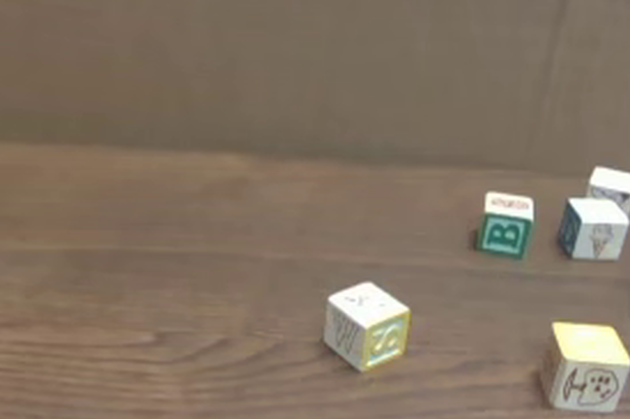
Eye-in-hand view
A grasp on the white cube @ (366,332) requires a jaw opening of about 47 mm.
